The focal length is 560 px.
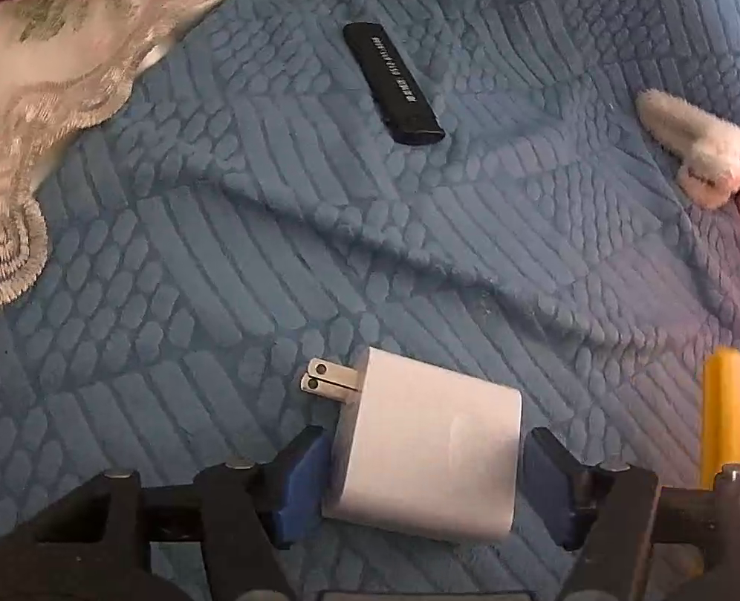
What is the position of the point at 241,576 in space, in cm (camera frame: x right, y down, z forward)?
(-1.8, 3.7, 6.7)

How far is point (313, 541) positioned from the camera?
0.530ft

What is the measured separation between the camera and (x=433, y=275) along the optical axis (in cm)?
22.2

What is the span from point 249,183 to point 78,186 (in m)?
0.068

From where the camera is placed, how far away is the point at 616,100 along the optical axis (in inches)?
12.94

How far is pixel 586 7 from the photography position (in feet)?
0.978

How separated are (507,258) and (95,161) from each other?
0.178 m

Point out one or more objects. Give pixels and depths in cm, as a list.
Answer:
- blue quilted bed cover (296, 260): 20.6 cm
- white cube-shaped plug-in charger (430, 457): 14.8 cm

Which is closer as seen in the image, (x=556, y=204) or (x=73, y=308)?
(x=73, y=308)

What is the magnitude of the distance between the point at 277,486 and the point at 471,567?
0.101m

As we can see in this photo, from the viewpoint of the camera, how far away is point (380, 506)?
0.459 feet

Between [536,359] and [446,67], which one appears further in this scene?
[446,67]

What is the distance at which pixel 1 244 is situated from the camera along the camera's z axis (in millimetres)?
158

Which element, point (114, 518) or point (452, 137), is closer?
point (114, 518)

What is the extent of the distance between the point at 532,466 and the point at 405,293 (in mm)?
97

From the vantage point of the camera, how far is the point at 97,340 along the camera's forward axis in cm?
17.0

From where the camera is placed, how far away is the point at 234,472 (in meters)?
0.102

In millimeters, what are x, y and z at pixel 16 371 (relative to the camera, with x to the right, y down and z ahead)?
(-117, 22, 156)
